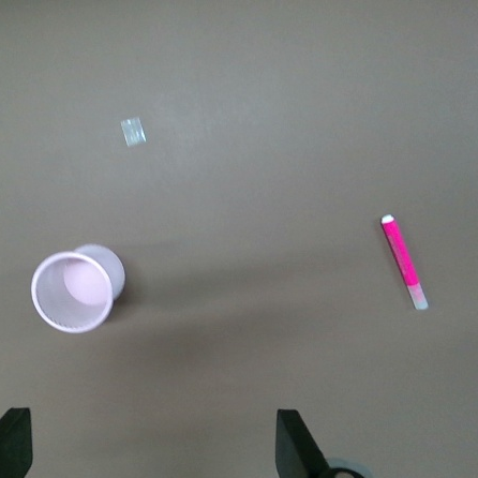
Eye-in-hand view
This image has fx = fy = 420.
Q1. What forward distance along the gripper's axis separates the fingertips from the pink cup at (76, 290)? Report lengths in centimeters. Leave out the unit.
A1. 37.9

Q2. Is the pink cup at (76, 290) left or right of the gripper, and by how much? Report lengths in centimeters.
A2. left: 12.7

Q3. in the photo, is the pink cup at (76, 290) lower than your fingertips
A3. no

